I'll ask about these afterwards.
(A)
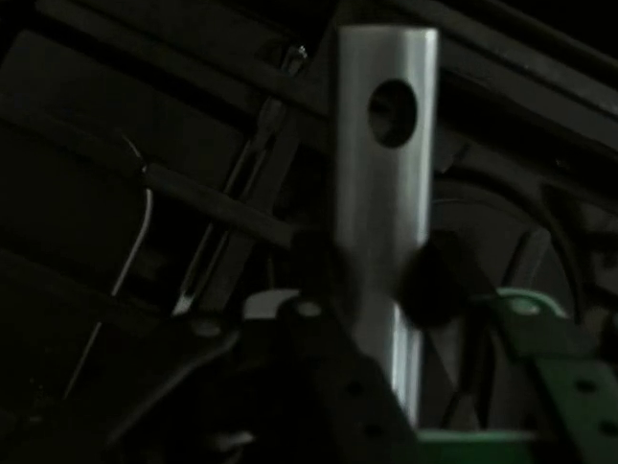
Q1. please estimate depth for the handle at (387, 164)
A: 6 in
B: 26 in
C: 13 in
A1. A

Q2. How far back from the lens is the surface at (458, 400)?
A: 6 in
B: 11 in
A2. B

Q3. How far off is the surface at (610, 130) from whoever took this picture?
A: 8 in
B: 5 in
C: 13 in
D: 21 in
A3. C

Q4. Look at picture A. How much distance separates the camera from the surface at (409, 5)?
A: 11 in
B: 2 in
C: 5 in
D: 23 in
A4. A

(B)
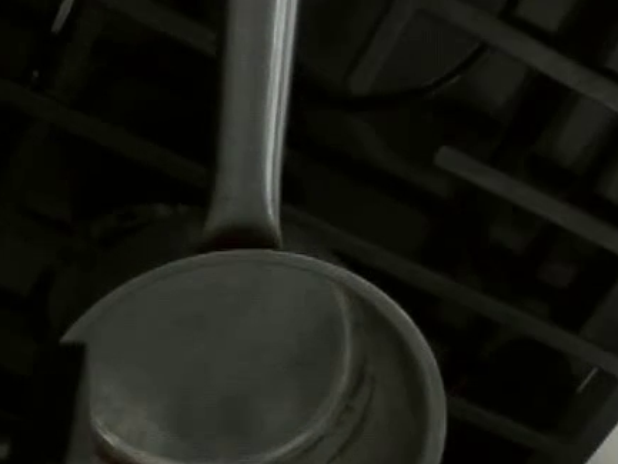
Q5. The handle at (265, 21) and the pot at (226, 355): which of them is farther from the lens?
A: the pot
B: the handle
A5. A

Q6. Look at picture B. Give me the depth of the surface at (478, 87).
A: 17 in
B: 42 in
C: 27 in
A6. A

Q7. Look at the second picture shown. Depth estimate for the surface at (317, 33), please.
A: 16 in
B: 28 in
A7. A

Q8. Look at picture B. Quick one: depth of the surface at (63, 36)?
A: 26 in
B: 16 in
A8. B

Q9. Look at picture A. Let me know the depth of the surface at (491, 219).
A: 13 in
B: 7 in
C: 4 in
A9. A

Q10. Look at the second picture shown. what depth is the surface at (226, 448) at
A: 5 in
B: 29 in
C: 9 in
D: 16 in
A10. D

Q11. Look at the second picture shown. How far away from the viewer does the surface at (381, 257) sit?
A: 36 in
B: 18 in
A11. B

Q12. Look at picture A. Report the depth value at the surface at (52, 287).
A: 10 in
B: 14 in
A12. A

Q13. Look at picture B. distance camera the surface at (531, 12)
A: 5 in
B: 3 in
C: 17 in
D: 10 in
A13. C

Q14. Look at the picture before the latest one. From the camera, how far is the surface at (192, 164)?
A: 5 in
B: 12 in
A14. B

